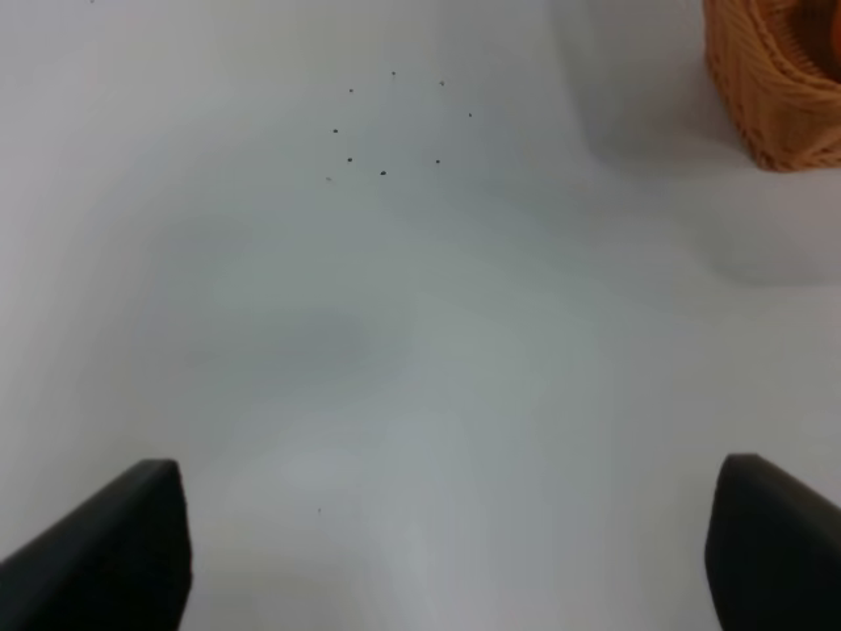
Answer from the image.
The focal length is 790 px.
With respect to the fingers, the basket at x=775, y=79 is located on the right.
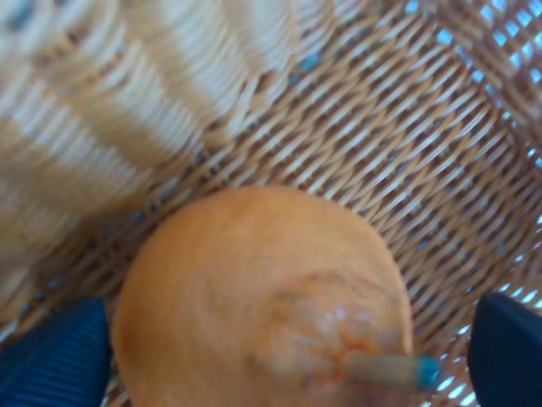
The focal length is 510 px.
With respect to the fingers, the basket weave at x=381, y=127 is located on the right.
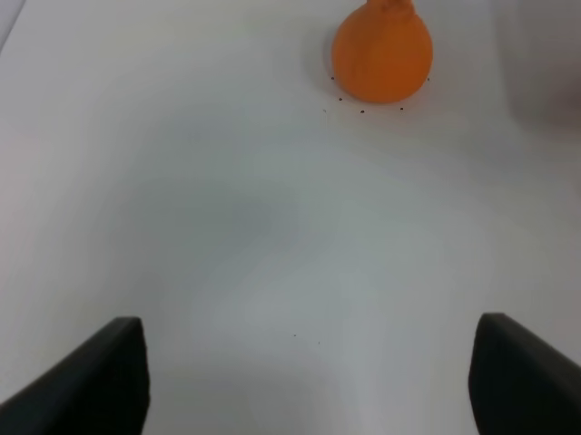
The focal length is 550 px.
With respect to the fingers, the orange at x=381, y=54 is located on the right.
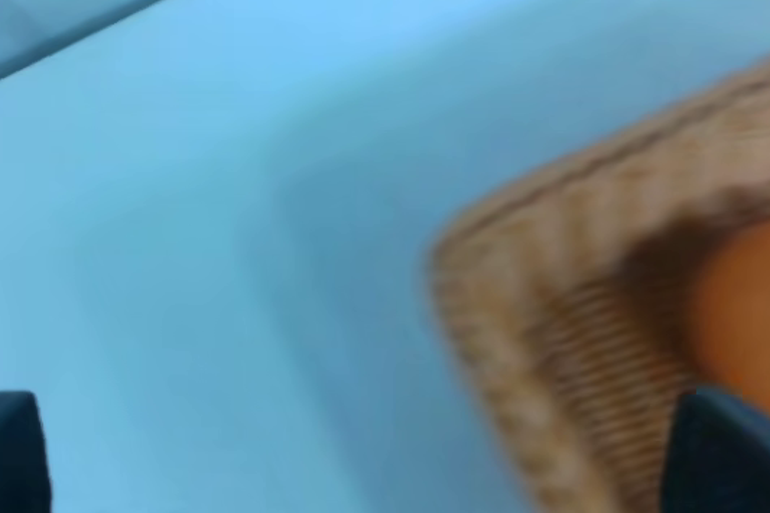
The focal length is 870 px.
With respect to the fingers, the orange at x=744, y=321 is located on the right.
